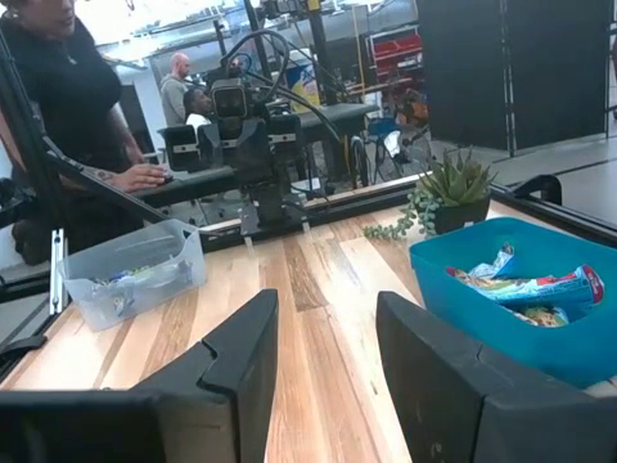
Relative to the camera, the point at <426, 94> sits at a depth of 430.4 cm.
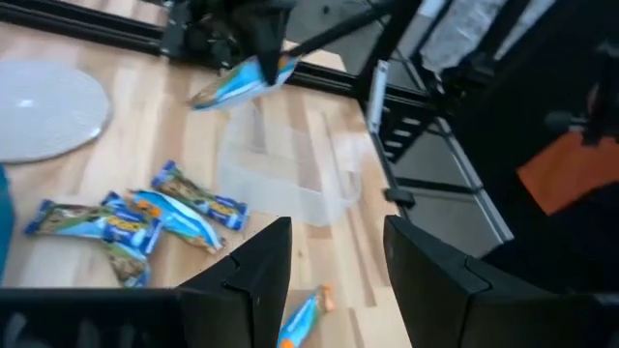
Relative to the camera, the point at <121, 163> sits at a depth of 42.0 cm.
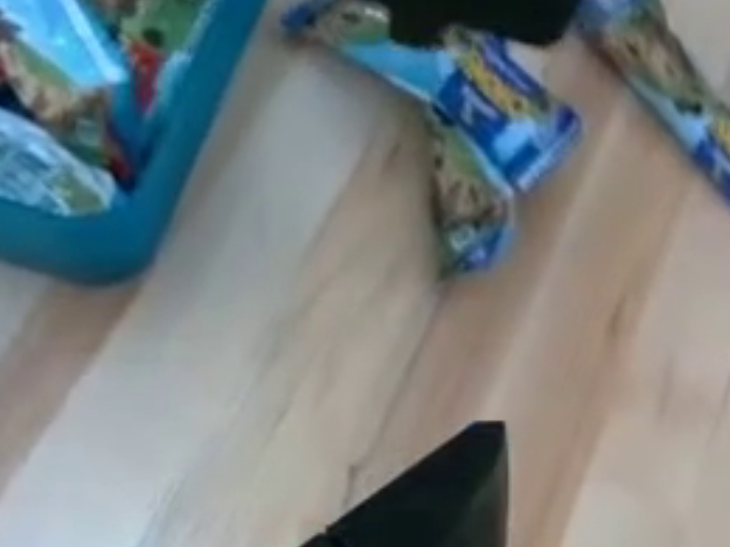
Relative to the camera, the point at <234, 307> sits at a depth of 35.0 cm.
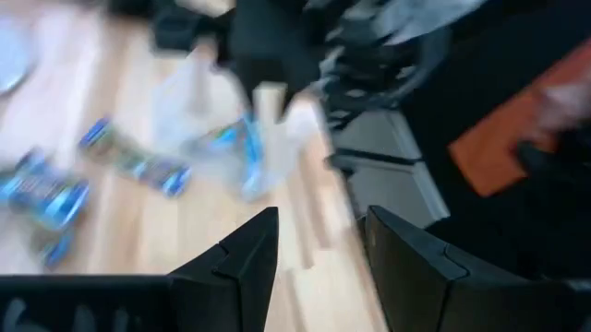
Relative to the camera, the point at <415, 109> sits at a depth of 246.0 cm.
